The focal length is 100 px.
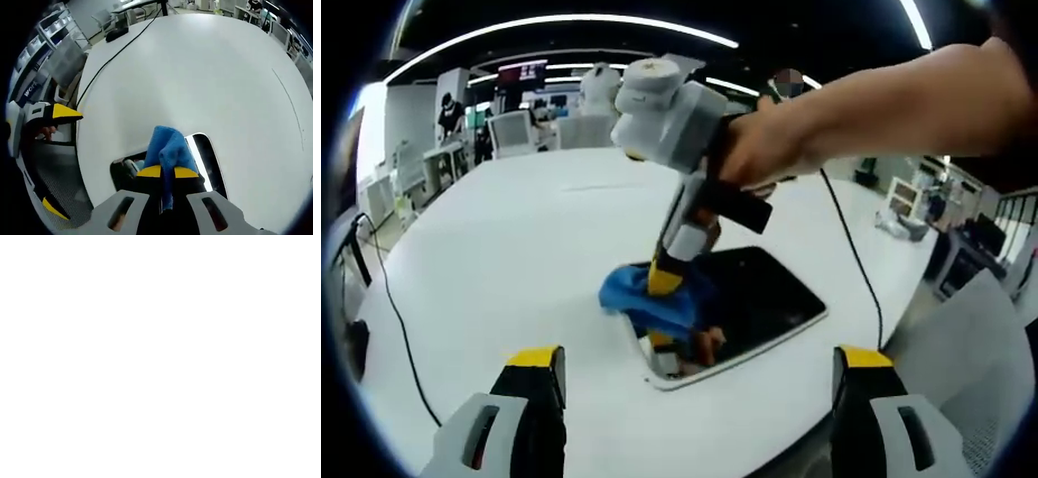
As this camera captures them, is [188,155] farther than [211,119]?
No

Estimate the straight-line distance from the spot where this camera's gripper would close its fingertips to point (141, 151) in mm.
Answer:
46

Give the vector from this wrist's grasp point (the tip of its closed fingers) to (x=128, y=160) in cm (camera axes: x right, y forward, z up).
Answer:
(-6.2, 1.1, -0.5)

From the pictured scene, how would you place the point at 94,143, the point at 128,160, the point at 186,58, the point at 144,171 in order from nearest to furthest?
the point at 144,171 < the point at 128,160 < the point at 94,143 < the point at 186,58

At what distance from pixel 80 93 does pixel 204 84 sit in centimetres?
30.7

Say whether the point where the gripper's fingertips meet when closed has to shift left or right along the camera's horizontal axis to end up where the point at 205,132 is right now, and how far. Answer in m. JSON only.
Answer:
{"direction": "right", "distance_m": 0.049}

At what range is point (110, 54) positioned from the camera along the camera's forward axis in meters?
0.241

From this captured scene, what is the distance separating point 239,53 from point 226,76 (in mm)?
124

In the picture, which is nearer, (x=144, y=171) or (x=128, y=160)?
(x=144, y=171)

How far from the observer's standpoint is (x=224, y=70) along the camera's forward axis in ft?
0.539

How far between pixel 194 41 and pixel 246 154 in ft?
0.908

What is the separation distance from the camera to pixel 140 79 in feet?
0.604

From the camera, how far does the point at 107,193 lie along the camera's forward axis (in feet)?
0.423

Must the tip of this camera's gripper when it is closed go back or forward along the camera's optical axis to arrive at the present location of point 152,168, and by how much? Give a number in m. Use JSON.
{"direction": "back", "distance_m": 0.033}

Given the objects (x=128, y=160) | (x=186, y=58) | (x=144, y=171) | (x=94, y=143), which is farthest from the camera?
(x=186, y=58)

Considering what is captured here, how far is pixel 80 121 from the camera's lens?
0.602ft

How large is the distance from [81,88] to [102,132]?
0.178 meters

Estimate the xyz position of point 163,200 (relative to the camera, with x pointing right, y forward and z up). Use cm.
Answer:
(0.1, 8.7, -8.9)

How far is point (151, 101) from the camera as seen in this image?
0.165 metres

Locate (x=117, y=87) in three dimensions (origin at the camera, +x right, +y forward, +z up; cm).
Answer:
(-9.2, 18.9, 6.5)

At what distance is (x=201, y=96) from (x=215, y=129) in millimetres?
57

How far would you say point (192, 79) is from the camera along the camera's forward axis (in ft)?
0.548

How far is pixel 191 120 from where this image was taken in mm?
146

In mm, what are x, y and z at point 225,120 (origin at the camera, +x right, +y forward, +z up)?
(97, 138, -1)

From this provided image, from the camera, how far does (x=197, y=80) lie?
0.542 feet

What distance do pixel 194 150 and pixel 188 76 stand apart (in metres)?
0.123

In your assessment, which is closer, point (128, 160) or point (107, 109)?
point (128, 160)
